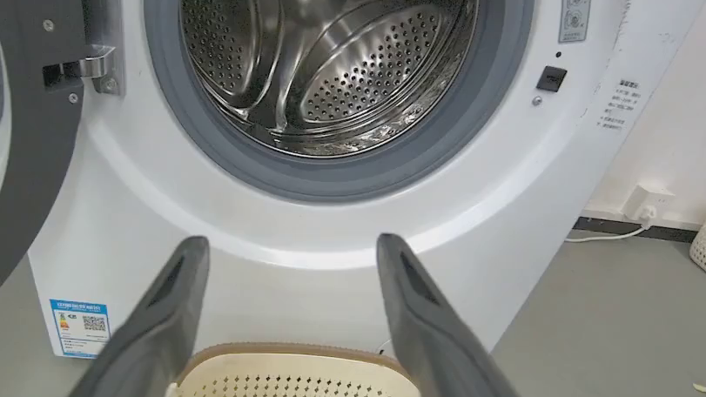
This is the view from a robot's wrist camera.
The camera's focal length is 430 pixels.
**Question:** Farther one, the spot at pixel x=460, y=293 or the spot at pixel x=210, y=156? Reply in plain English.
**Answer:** That's the spot at pixel x=460, y=293.

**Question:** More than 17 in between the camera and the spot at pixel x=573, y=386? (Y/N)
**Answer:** Y

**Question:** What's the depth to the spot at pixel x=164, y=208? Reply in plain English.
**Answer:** It's 16.7 in away.

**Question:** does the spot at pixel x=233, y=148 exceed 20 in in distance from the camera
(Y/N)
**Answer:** N

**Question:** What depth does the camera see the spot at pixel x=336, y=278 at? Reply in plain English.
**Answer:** Looks like 19.4 in.

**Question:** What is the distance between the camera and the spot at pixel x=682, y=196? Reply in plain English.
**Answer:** Roughly 47.9 in from the viewpoint.

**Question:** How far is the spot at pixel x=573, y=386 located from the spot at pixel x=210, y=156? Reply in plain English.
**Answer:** The distance is about 27.9 in.

